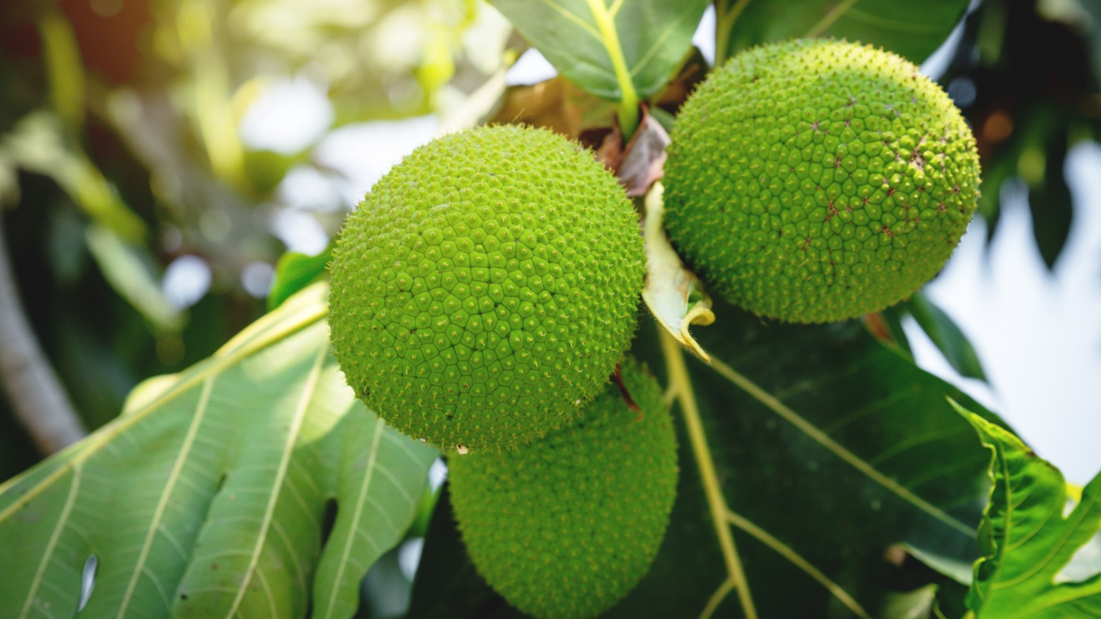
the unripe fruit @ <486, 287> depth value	39 centimetres
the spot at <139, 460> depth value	52 centimetres
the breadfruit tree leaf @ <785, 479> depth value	56 centimetres
